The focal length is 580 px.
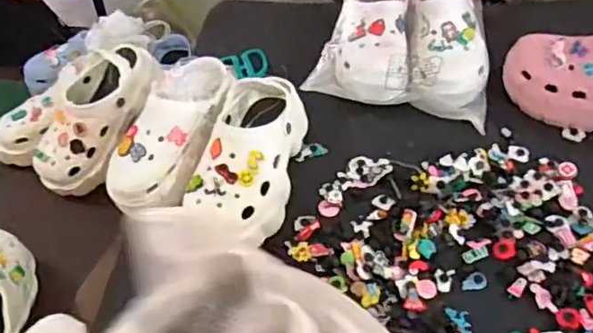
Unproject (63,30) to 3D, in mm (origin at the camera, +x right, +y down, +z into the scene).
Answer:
(-549, -322, 1345)

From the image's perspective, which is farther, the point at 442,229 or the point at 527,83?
the point at 527,83

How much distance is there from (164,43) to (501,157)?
64.0cm

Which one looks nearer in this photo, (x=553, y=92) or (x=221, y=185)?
(x=221, y=185)

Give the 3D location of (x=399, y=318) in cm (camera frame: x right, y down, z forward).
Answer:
(11.5, 17.0, 65.2)

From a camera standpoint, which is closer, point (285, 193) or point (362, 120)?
point (285, 193)

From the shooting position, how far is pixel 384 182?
775 millimetres

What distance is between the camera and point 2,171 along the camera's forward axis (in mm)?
1006

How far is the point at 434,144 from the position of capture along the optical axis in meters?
0.846

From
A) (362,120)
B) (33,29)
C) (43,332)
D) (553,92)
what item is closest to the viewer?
(43,332)

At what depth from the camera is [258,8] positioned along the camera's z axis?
0.952 metres

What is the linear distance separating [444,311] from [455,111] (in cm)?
29.5

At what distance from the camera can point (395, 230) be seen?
2.351 feet

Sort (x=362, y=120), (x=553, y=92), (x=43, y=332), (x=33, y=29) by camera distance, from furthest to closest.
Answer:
(x=33, y=29)
(x=362, y=120)
(x=553, y=92)
(x=43, y=332)

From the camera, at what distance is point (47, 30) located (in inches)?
50.75

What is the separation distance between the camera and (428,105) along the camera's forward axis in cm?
82.8

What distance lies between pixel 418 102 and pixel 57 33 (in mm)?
904

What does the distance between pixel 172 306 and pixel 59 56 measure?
0.759 m

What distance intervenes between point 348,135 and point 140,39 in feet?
1.413

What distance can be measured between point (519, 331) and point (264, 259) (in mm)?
330

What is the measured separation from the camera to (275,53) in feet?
3.118

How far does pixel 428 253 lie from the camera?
69.5cm

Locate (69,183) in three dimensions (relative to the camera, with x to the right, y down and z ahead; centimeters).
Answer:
(-35.3, 2.6, 89.7)
